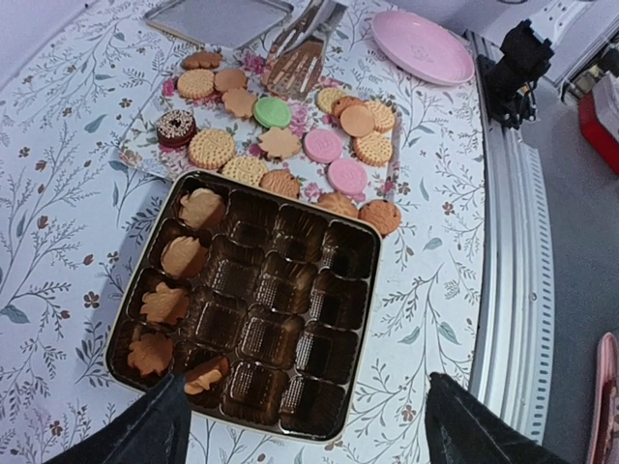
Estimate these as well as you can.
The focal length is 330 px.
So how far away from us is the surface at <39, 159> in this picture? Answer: 28.9 centimeters
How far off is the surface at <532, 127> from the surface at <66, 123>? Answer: 75.0 centimeters
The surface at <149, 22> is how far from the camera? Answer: 40.3 centimeters
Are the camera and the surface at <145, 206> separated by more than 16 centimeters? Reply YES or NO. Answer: YES
